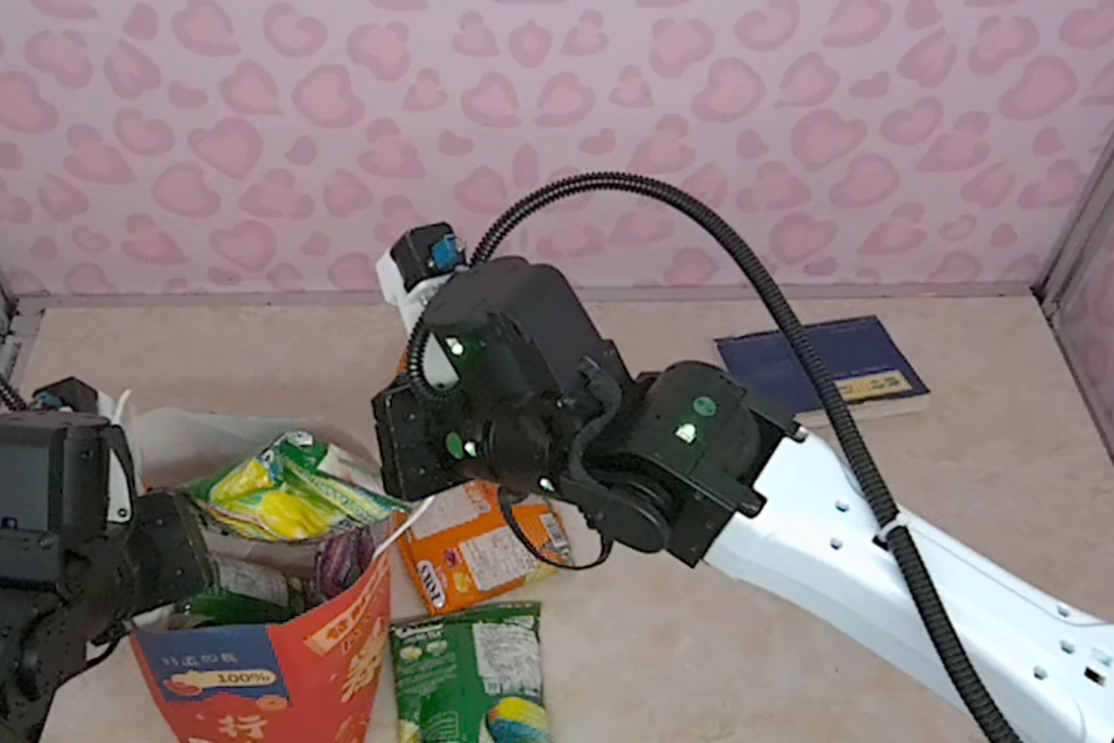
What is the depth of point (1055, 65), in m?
1.05
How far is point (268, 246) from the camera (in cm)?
120.7
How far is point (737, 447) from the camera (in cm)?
49.2
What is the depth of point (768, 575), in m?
0.50
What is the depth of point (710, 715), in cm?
92.4
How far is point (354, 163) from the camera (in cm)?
113.1
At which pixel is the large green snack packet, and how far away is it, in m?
(469, 686), 0.900 m
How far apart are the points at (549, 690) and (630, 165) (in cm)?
53.5
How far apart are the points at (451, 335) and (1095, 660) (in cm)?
30.5
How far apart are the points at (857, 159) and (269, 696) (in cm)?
79.9
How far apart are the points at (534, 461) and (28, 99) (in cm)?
76.1
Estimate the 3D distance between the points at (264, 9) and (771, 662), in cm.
73.3
